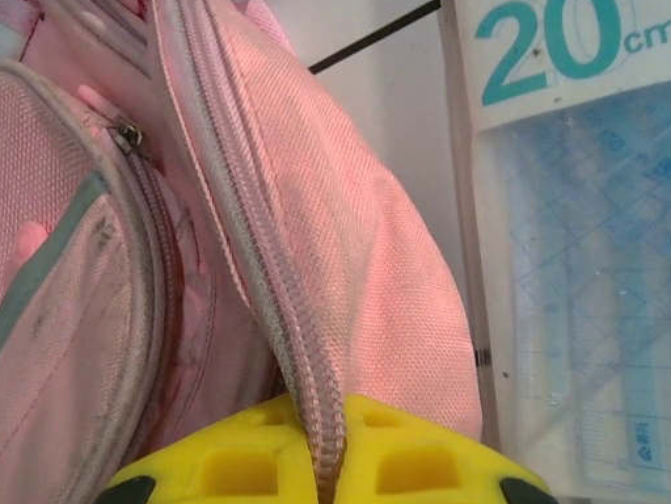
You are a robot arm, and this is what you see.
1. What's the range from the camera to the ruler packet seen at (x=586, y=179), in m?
0.116 meters.
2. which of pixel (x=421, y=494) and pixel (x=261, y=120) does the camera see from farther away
Pixel (x=261, y=120) is farther.
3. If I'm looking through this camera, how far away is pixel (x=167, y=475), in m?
Somewhere near 0.065 meters.
